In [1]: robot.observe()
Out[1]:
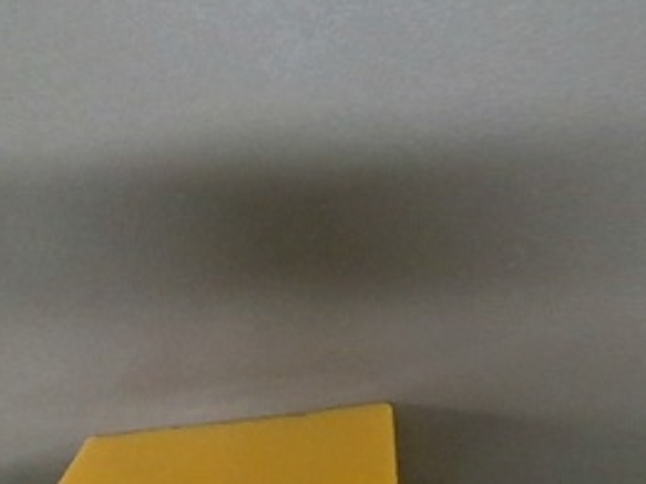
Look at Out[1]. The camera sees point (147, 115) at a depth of 17.8 centimeters.
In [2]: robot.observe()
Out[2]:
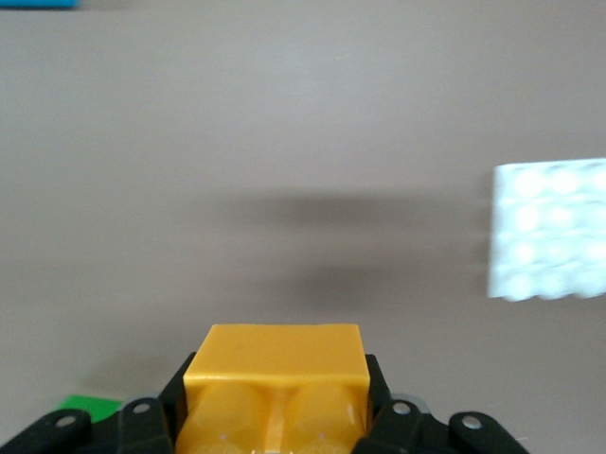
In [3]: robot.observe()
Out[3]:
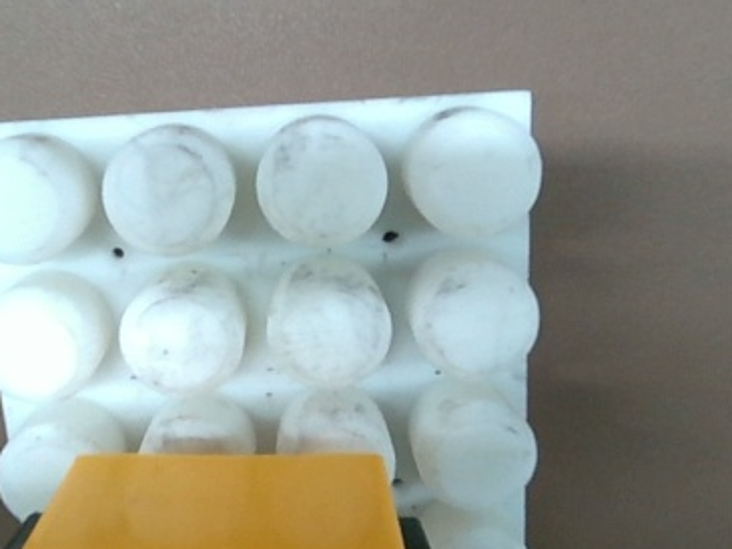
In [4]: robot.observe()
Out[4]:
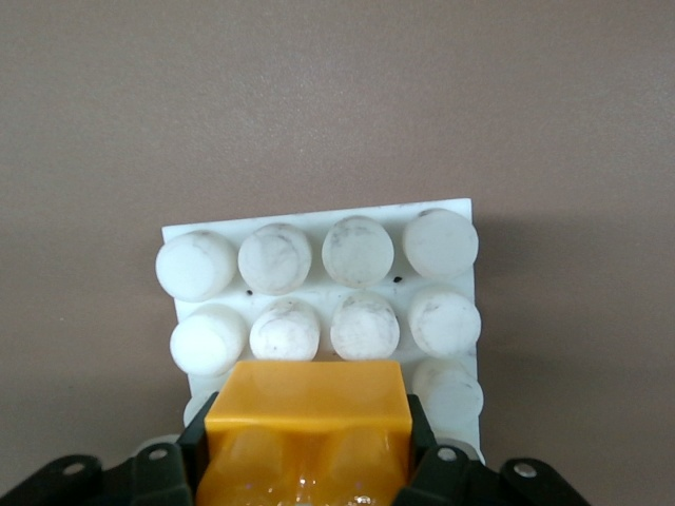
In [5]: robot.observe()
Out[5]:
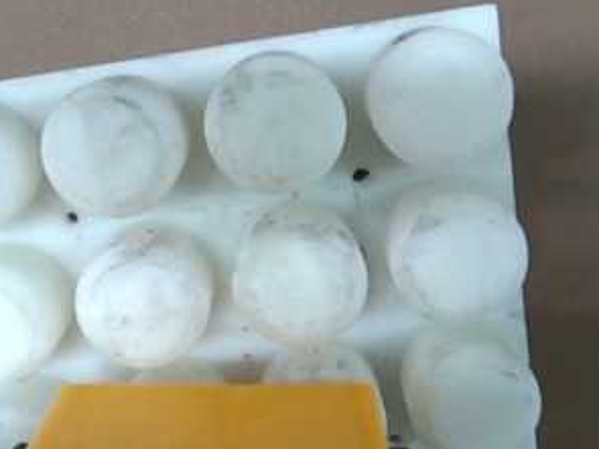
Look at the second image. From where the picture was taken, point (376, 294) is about 36.1 centimeters away.
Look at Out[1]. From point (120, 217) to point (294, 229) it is 3.3 centimeters.
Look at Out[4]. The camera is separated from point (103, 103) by 16.6 centimeters.
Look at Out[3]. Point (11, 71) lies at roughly 16.8 centimeters from the camera.
